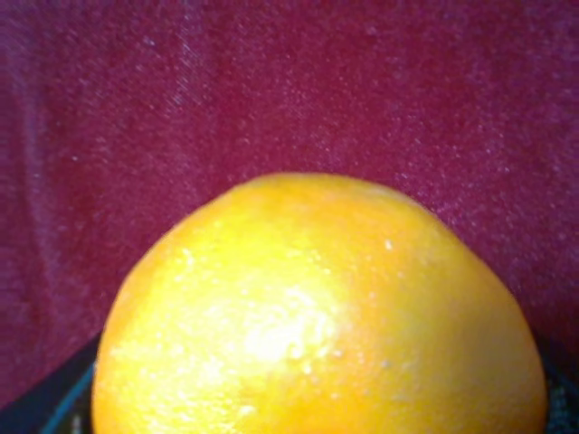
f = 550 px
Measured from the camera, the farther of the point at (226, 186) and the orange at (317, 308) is the point at (226, 186).
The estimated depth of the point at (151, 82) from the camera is six inches.
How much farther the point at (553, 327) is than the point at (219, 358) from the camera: four inches.
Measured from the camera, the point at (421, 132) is six inches away.
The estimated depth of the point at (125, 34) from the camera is six inches.
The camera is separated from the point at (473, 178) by six inches.
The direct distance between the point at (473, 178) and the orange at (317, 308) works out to four inches.
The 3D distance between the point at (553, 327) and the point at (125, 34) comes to six inches.
